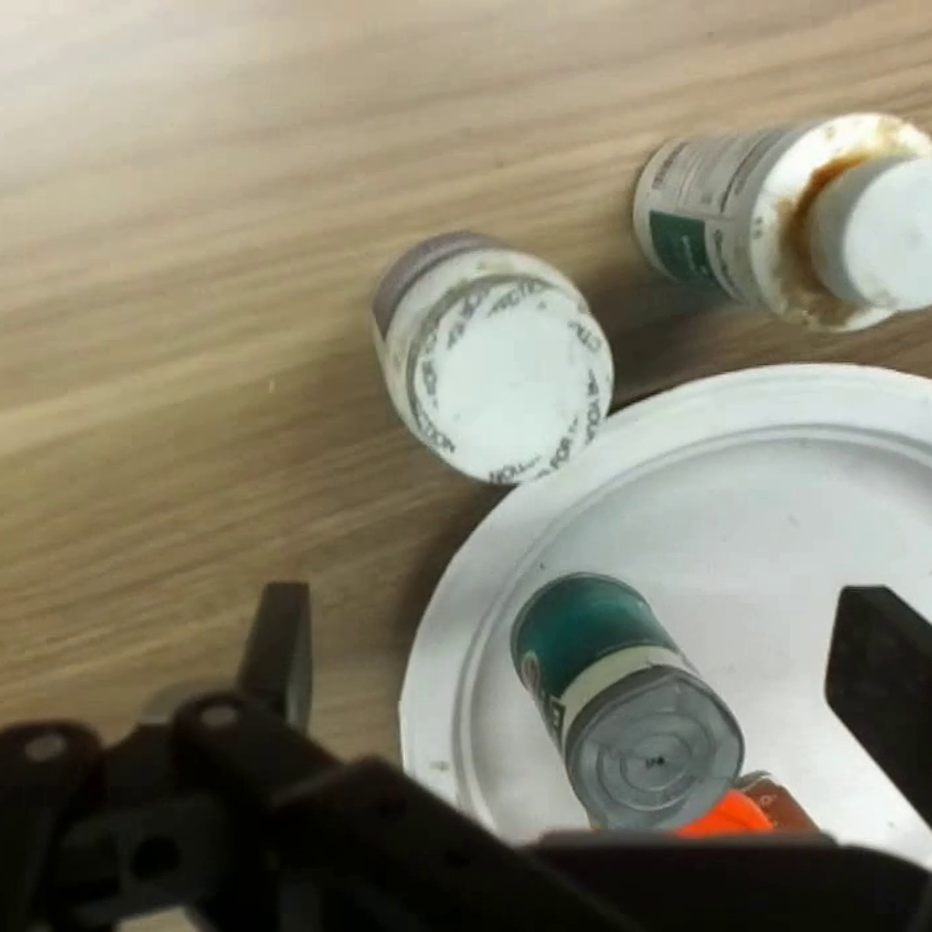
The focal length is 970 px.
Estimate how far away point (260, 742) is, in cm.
11.0
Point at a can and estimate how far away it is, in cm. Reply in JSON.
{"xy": [643, 728], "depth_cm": 23.7}
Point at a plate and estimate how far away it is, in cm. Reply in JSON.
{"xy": [785, 482], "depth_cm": 28.6}
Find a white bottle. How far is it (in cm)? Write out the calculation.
Location: (819, 217)
Endpoints: (797, 127), (828, 330)
Size in pixels = √((828 − 797)² + (330 − 127)²) = 205 px
Actual size ≈ 4.0 cm
Depth = focal length × actual size / size in pixels = 970 × 4.0 / 205 = 18.9 cm
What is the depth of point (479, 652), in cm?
28.7
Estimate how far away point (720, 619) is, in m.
0.303
